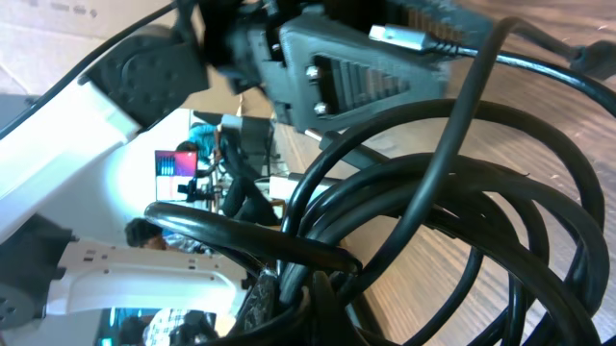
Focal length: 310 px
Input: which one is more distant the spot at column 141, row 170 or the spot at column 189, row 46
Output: spot at column 141, row 170
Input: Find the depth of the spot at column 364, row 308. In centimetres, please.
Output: 41.6
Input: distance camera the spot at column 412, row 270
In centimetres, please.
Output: 34.1
